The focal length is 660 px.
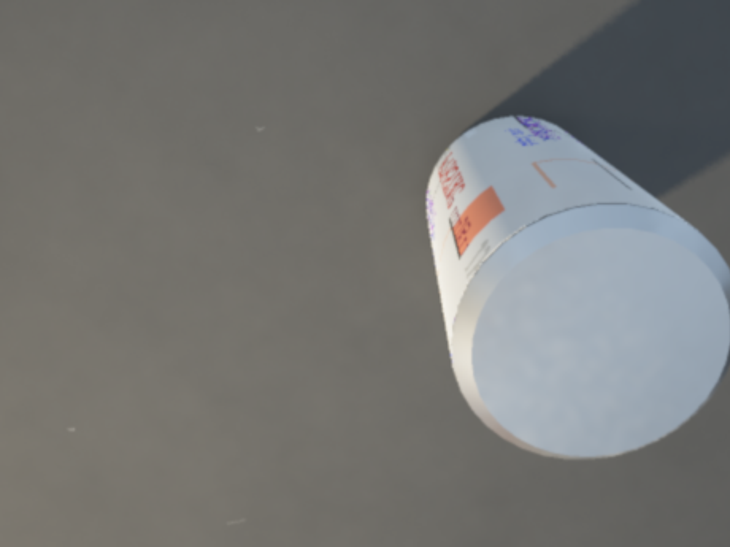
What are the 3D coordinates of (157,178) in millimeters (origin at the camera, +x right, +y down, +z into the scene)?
(-81, -37, 262)

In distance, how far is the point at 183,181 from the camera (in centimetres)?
26.2

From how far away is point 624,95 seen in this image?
9.54 inches

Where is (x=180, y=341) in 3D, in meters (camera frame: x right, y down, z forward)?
(-0.079, 0.029, 0.289)

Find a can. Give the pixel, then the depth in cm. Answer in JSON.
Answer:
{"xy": [573, 294], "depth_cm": 14.2}

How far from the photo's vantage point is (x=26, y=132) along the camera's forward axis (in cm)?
25.7

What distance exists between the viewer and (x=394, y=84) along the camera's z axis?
0.244 metres

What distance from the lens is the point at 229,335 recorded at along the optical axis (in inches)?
11.31

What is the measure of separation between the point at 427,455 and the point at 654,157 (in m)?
0.164

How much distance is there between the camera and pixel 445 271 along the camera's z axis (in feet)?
0.576

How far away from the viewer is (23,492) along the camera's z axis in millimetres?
323

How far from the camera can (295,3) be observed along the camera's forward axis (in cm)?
23.5
